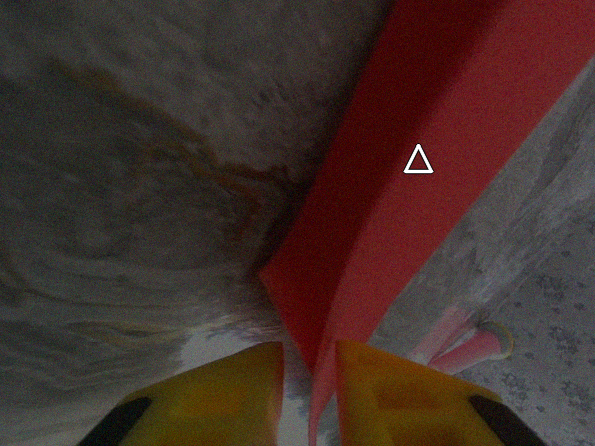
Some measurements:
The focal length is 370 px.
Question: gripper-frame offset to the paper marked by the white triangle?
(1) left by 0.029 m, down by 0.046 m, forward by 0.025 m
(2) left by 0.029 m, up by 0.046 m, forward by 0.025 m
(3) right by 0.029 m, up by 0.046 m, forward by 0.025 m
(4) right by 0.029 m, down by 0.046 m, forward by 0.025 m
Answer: (3) right by 0.029 m, up by 0.046 m, forward by 0.025 m

